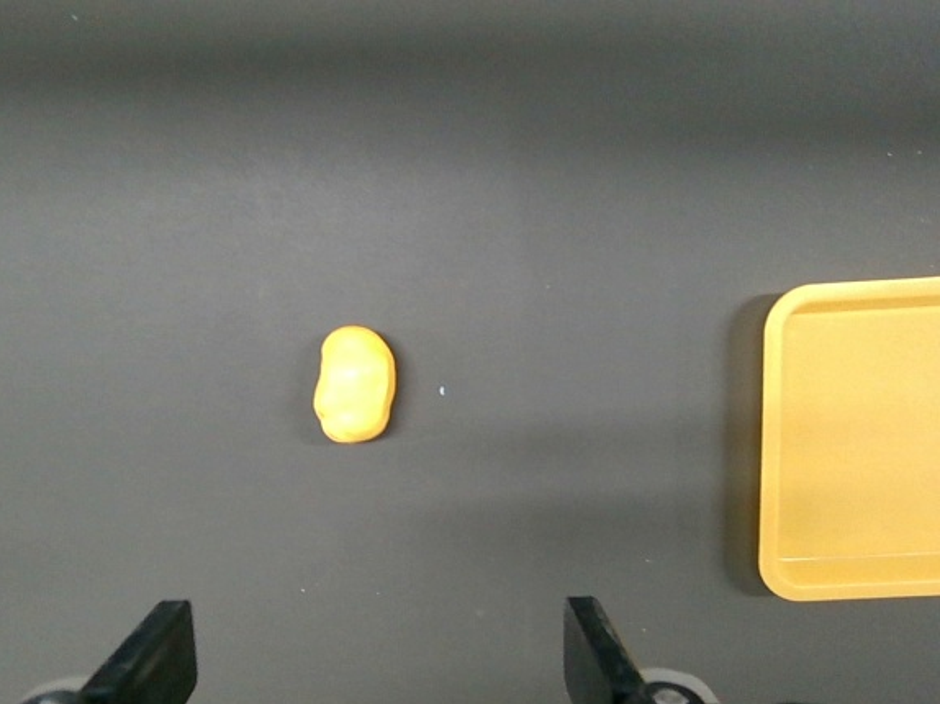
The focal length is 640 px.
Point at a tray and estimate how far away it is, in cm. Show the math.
Position in the image: (850, 392)
Opposite edges: (849, 284), (849, 598)
Size in pixels = 598 − 284 = 314 px
True size ≈ 26.2 cm
Depth = focal length × true size ÷ size in pixels = 640 × 26.2 ÷ 314 = 53.4 cm
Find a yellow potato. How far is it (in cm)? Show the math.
Position in the image: (356, 383)
Opposite edges: (346, 443), (364, 328)
Size in pixels = √((364 − 346)² + (443 − 328)²) = 116 px
True size ≈ 9.2 cm
Depth = focal length × true size ÷ size in pixels = 640 × 9.2 ÷ 116 = 50.8 cm
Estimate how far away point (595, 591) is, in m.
0.56
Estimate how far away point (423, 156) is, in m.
0.51
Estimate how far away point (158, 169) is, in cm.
51.9
